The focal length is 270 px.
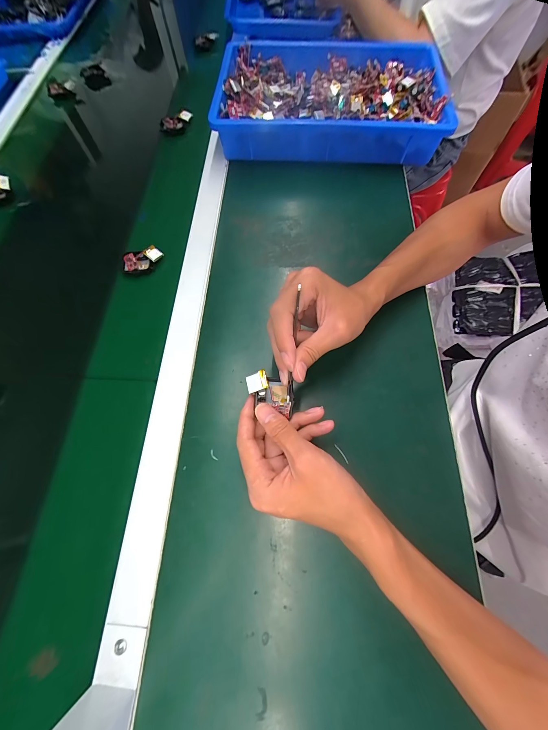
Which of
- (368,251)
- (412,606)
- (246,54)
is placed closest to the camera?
(412,606)

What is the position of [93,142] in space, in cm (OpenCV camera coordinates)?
(-122.3, -150.6, 181.9)

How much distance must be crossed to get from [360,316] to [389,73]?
0.495 m

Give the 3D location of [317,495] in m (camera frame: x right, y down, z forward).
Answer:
(0.034, 0.101, 0.207)

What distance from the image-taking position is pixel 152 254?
38.6 cm

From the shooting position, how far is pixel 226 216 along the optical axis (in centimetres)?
41.9

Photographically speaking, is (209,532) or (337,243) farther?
(337,243)

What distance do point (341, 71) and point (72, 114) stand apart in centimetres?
182.3

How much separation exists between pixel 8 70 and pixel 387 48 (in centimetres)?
80.0

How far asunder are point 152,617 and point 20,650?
13.0cm

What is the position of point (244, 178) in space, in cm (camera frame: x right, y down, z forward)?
(-5.0, -31.9, 46.1)

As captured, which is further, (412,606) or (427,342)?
(427,342)

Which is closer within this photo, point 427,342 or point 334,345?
point 334,345

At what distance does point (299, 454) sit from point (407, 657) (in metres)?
0.202

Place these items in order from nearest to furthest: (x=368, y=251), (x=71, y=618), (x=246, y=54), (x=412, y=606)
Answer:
(x=412, y=606), (x=71, y=618), (x=368, y=251), (x=246, y=54)

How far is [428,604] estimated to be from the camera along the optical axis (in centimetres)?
19.2

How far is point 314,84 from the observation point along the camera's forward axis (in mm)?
478

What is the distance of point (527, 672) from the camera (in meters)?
0.187

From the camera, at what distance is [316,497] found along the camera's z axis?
0.207 m

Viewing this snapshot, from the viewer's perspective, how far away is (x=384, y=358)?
0.331 metres

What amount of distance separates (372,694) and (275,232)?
516mm

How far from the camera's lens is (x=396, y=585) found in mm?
196

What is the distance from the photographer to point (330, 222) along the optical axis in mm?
414
